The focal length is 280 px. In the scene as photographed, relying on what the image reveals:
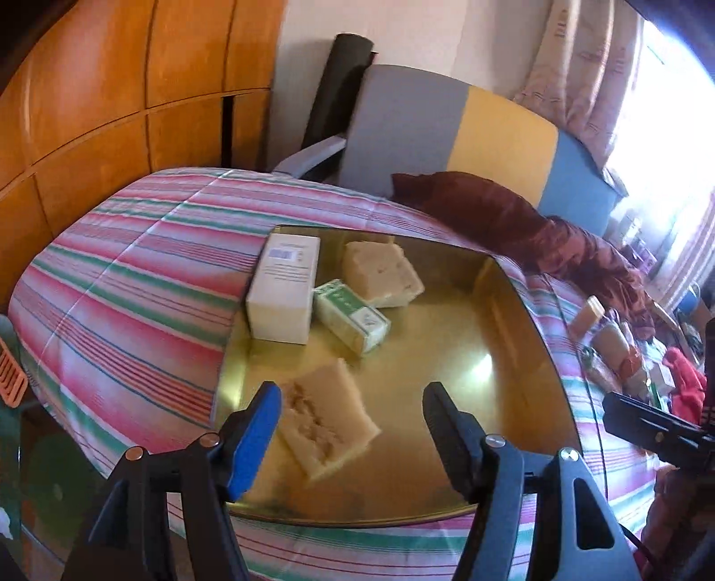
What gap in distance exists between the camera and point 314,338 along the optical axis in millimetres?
250

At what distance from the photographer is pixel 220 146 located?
2.821 feet

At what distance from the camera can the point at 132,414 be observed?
0.163 metres

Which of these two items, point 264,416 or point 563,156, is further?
point 563,156

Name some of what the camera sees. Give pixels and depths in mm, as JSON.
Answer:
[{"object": "gold tray", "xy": [447, 358], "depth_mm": 260}]

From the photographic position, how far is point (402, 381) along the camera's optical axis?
9.25 inches

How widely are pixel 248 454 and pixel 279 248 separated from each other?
206mm

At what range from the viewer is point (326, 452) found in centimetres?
15.8

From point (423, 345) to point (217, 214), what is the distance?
354mm

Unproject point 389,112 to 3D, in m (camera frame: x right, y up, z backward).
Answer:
(0.135, 0.700, -0.771)

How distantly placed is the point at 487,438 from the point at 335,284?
208mm

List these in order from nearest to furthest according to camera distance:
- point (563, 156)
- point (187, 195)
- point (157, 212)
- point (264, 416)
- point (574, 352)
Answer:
point (264, 416) → point (574, 352) → point (157, 212) → point (187, 195) → point (563, 156)

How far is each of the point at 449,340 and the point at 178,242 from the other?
1.200 feet

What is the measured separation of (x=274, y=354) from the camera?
23.2 centimetres

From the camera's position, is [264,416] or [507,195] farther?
[507,195]

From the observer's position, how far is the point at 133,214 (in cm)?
35.4

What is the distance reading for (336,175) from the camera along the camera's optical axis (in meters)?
0.954

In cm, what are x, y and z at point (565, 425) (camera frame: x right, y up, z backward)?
(18.4, -9.7, -16.7)
